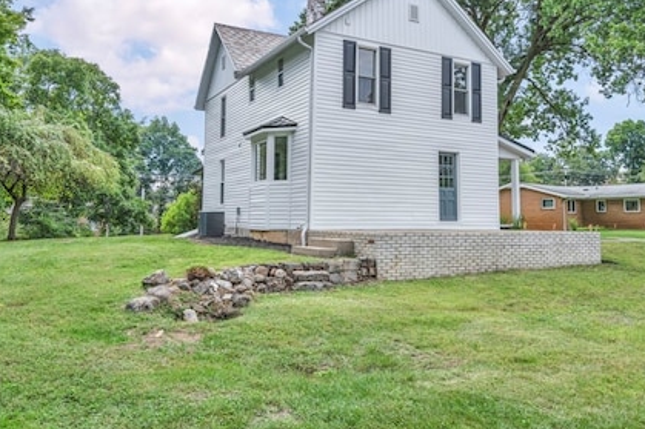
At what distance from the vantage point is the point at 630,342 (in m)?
5.55

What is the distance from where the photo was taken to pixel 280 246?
1236cm

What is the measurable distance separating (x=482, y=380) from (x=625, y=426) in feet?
3.59

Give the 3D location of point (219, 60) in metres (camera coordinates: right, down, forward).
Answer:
(-3.52, -5.31, 18.10)

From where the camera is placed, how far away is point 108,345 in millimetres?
5229

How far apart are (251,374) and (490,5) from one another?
653 inches

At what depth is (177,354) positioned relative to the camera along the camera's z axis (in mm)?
4978

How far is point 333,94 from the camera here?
12.1m

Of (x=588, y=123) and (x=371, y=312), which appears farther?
(x=588, y=123)

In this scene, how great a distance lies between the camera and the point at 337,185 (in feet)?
39.8

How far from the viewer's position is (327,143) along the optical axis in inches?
474

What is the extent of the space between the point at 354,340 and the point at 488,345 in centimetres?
135

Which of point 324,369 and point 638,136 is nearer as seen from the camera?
point 324,369

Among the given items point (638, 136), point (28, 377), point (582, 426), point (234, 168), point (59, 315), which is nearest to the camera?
point (582, 426)

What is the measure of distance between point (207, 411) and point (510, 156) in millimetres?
14201

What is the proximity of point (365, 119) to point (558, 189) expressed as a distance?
26044 mm

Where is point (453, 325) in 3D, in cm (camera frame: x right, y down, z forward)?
(153, 128, 617)

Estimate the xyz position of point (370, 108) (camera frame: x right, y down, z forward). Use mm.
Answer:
(1162, -2574, 12572)

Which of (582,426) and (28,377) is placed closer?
(582,426)

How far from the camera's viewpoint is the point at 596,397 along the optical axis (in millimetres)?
3918

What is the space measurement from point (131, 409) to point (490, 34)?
18452mm

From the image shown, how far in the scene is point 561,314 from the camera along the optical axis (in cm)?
709

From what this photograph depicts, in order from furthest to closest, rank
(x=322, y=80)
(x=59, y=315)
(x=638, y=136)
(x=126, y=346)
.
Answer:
(x=638, y=136) → (x=322, y=80) → (x=59, y=315) → (x=126, y=346)
